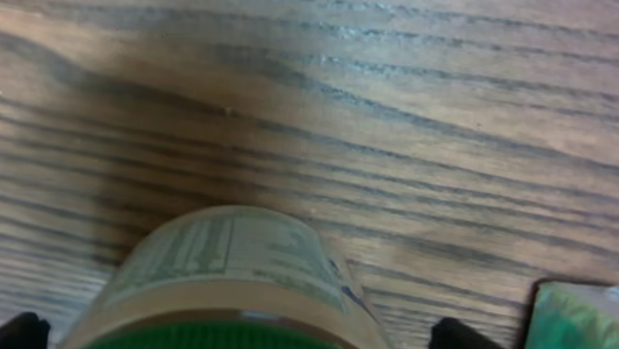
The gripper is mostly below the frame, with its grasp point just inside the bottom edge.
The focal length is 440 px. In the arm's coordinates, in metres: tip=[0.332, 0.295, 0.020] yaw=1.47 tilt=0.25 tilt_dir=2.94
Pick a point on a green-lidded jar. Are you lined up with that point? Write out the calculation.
Green-lidded jar: pixel (229, 334)
Where the gripper would land: (248, 289)
Gap right in the picture ≈ -0.004 m
Gap up in the picture ≈ 0.019 m (measured parallel to the ground, though from here the point appears below the landing spot)
Picture right, in the arm's axes = (cos(yaw), sin(yaw)) = (cos(1.47), sin(1.47)) = (0.101, 0.995)
Picture up, in the arm's axes = (-sin(yaw), cos(yaw)) = (-0.995, 0.101)
Move = gap right × picture right + gap up × picture up = -0.004 × (0.101, 0.995) + 0.019 × (-0.995, 0.101) = (-0.019, -0.002) m
New position = tip + move = (0.332, 0.295) + (-0.019, -0.002) = (0.313, 0.293) m
Distance to move = √((-0.019)² + (-0.002)²) = 0.019 m
Lined up (within 0.02 m)? 0.019 < 0.02, so yes
